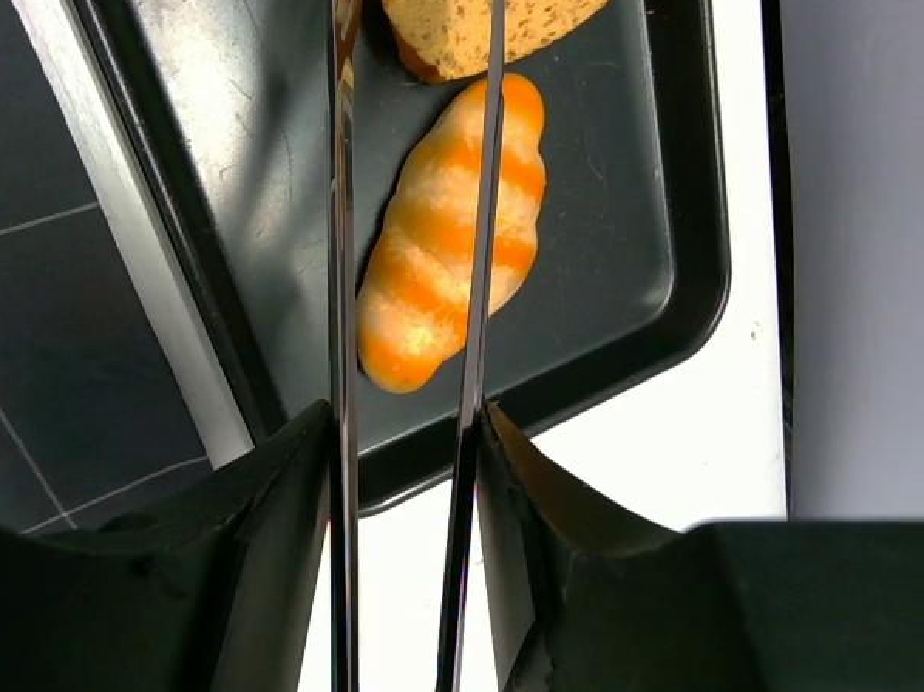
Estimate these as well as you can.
<question>Which half, bottom or top, does the black tray at (210,54) occupy after the frame is given a three-quarter turn clockwise? Format: JSON</question>
<answer>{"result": "bottom"}</answer>
<question>If you rotated this photo by 180 degrees, would the bread slice at (438,5) be the higher of the two, compared with the croissant at (414,297)? Format: JSON</question>
<answer>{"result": "no"}</answer>
